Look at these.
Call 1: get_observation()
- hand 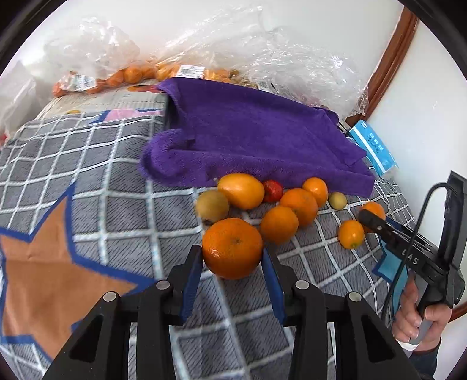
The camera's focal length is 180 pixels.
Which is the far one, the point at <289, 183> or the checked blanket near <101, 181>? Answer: The point at <289, 183>
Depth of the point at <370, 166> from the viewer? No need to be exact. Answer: Around 332 mm
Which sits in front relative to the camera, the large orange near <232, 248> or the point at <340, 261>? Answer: The large orange near <232, 248>
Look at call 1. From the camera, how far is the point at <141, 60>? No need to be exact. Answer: Around 286 mm
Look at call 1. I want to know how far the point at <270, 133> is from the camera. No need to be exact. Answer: Around 271 mm
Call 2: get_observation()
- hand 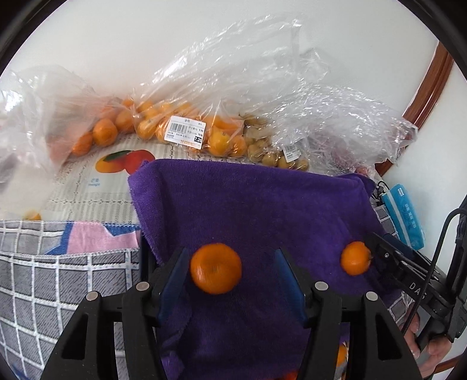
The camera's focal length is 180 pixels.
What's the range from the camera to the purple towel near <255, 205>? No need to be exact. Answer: Around 210 mm
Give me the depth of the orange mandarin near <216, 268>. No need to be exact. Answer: Around 126 mm
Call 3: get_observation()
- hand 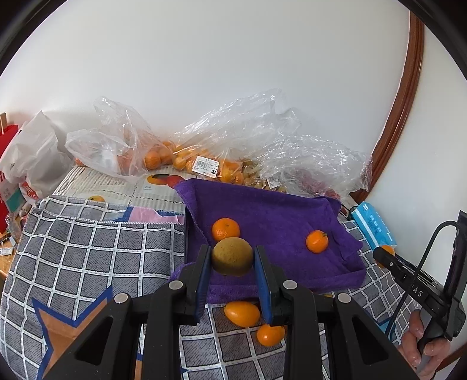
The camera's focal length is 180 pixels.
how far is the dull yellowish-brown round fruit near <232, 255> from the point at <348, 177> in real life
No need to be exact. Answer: Around 549 mm
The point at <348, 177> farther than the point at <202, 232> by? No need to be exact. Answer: Around 234 mm
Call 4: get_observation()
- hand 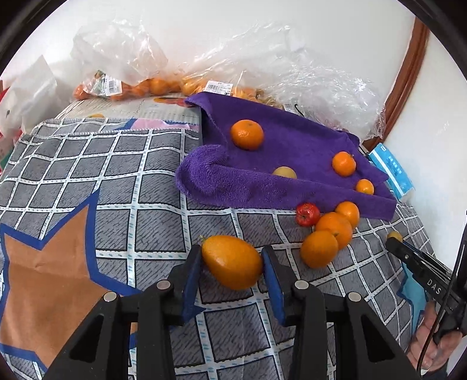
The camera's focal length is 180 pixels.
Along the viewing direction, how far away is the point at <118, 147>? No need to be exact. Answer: Around 171 mm
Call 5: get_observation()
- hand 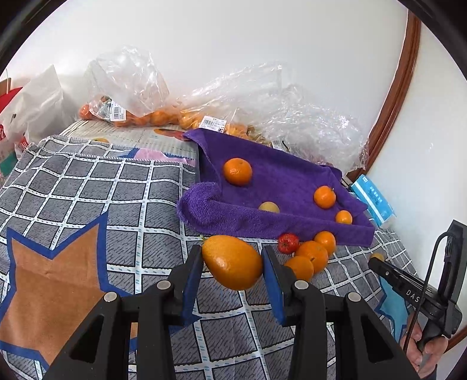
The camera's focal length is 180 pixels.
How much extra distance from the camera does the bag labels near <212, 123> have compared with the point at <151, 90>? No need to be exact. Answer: Around 160 mm
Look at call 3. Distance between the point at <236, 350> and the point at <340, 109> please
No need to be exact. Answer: Around 626 mm
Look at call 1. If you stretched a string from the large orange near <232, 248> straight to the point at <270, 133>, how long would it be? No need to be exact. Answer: Around 215 mm
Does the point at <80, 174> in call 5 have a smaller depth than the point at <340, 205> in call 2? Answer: Yep
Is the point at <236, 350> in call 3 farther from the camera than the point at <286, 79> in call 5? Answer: Nope
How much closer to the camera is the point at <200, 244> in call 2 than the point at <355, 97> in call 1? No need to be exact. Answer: 255 mm
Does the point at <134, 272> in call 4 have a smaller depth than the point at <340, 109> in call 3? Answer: Yep
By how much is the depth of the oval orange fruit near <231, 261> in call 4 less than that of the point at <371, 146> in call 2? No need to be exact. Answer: 136 mm
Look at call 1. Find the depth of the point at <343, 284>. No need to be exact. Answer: Around 140 mm
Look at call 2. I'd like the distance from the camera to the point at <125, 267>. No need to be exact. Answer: Around 128 mm
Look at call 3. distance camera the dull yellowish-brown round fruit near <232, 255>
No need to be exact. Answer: Around 102 mm
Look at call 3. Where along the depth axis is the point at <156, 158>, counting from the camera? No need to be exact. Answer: Around 371 mm
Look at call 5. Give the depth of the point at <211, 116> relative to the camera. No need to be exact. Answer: Around 386 mm
